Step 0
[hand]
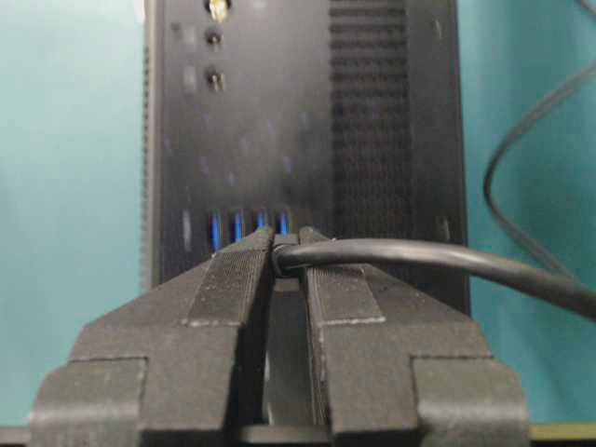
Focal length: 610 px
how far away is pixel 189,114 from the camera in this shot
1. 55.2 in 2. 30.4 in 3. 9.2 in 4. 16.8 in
3
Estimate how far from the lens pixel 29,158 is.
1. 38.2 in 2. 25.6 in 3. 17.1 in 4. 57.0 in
3
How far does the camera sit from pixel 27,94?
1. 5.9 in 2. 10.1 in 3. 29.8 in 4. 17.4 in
4
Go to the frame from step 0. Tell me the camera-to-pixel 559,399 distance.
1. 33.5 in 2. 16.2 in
2
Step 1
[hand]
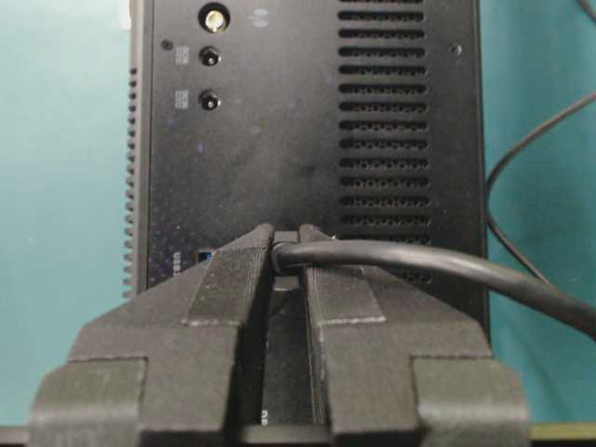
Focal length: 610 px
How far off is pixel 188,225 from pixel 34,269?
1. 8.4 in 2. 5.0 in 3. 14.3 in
1
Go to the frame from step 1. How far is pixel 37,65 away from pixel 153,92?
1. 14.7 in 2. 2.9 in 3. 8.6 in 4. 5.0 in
3
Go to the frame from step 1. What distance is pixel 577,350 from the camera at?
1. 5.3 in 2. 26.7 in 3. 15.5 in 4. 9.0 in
3
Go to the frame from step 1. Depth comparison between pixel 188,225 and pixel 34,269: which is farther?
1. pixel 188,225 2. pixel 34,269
2
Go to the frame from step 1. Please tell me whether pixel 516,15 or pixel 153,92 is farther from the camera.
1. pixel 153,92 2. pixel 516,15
2
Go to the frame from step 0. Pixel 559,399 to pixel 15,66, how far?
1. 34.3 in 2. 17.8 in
2
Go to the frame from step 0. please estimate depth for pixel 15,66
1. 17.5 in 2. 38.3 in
1
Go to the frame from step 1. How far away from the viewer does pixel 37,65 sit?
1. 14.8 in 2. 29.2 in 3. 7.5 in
1
